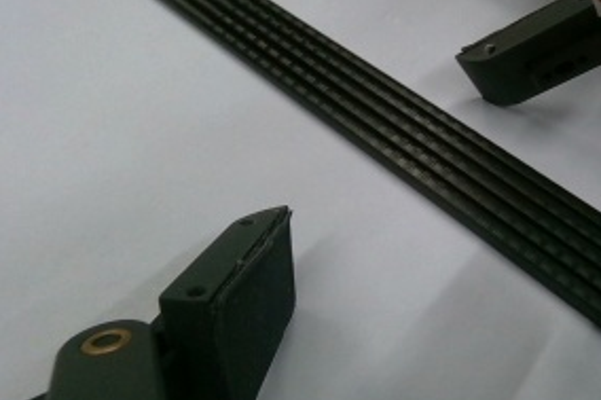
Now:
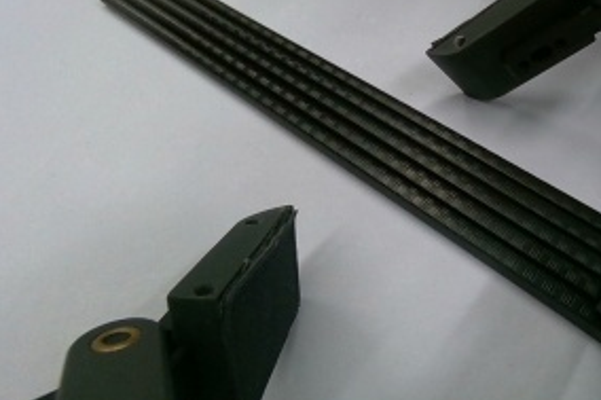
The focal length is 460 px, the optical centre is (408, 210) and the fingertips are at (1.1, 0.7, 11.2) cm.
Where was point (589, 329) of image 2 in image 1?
[596, 318]
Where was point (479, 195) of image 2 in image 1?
[497, 191]
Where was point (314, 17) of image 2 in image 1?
[342, 12]
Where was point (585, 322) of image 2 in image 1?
[593, 313]
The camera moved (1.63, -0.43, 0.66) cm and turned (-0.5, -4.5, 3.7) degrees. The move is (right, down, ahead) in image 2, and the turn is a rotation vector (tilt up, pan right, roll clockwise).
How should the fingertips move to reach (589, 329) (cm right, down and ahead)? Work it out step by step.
Match in image 1: (596, 318)
Lens distortion: small
With the camera's turn undone = (596, 318) rotated by (0.5, 4.5, -3.7) degrees = (646, 304)
Shift in x = 646 - 589 = 57 px
Pixels from centre = 646 - 408 = 238 px
Depth = (focal length * move right - pixels from centre * move ahead) / shift = (460 * 1.63 - 238 * 0.66) / 57 = (749.8 - 157.08) / 57 = 592.72 / 57 = 10.4 cm
Right of the camera = (x - centre x) * depth / focal length = (589 - 408) * 10.4 / 460 = 4.1 cm
Down from the camera = (y - centre y) * depth / focal length = (329 - 210) * 10.4 / 460 = 2.7 cm
From the fingertips = (right, down, depth) - fingertips = (4.1, 2.7, 10.4) - (1.1, 0.7, 11.2) = (3.0, 2.0, -0.8) cm
Between the fingers? maybe
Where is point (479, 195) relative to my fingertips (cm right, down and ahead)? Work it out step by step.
Match in image 1: (497, 191)
Lens distortion: small
With the camera's turn undone = (497, 191) rotated by (0.5, 4.5, -3.7) degrees = (534, 180)
Shift in x = 534 - 479 = 55 px
Pixels from centre = 534 - 408 = 126 px
Depth = (focal length * move right - pixels from centre * move ahead) / shift = (460 * 1.63 - 126 * 0.66) / 55 = (749.8 - 83.16) / 55 = 666.64 / 55 = 12.1 cm
Right of the camera = (x - centre x) * depth / focal length = (479 - 408) * 12.1 / 460 = 1.9 cm
Down from the camera = (y - centre y) * depth / focal length = (195 - 210) * 12.1 / 460 = -0.4 cm
From the fingertips = (right, down, depth) - fingertips = (1.9, -0.4, 12.1) - (1.1, 0.7, 11.2) = (0.8, -1.1, 0.9) cm
Between the fingers? maybe
